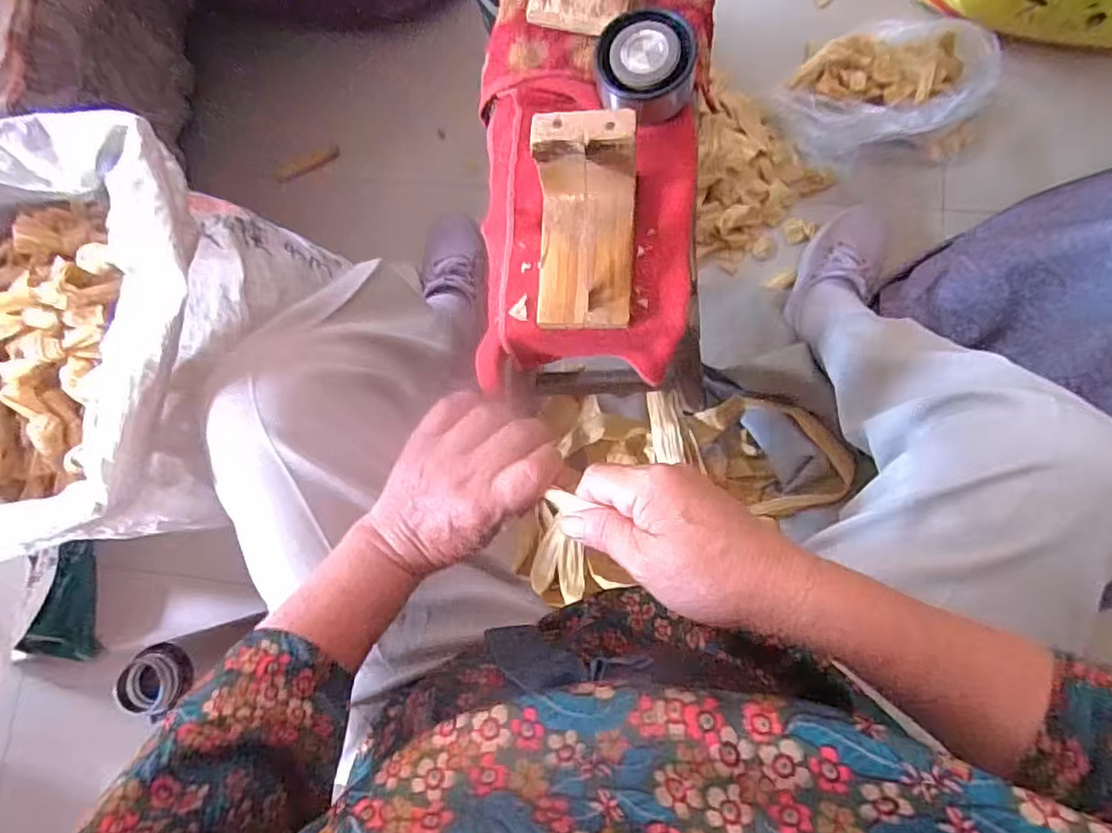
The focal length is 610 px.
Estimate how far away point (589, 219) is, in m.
0.34
